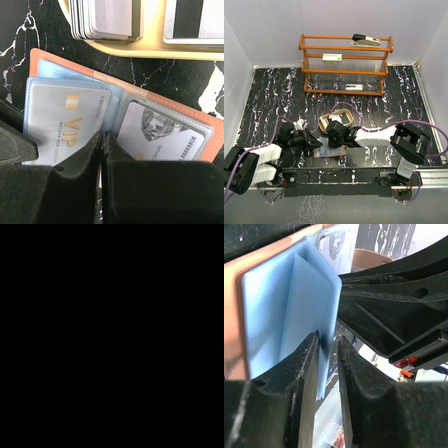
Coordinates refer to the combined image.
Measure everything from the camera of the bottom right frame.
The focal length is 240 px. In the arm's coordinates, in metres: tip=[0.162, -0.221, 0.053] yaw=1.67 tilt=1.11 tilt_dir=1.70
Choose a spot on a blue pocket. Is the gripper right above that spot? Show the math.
Blue pocket: at (292, 312)
Going straight down, the gripper lands at: (295, 324)
Offset right in the image ≈ 0.004 m
Offset up in the image ≈ 0.006 m
Image right, in the arm's axes = (cos(yaw), sin(yaw)) = (cos(1.67), sin(1.67)) = (-0.099, 0.995)
Image up, in the arm's axes = (-sin(yaw), cos(yaw)) = (-0.995, -0.099)
Move = offset right · image right + offset up · image up = 0.004 · (-0.099, 0.995) + 0.006 · (-0.995, -0.099) = (-0.006, 0.003) m
New position = tip + move = (0.162, -0.221) + (-0.006, 0.003) = (0.156, -0.218) m
Length of the move = √((-0.006)² + 0.003²) = 0.007 m
Lined up (within 0.02 m)? 0.007 < 0.02, so yes
